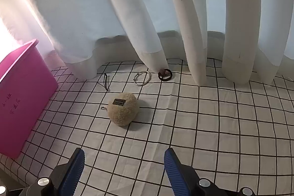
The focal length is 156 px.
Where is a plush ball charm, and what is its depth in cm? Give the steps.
Pixel: (123, 111)
Opposite edges: (117, 125), (128, 92)
Size in the image = √((128 − 117)² + (125 − 92)²) = 35 px
Real size ≈ 7.5 cm
Distance from the camera = focal length × real size ÷ size in the image = 156 × 7.5 ÷ 35 = 33.4 cm
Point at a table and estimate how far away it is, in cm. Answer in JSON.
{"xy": [224, 135], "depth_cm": 25.4}
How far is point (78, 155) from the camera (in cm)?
10.7
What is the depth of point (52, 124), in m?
0.41
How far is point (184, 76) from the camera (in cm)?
36.2
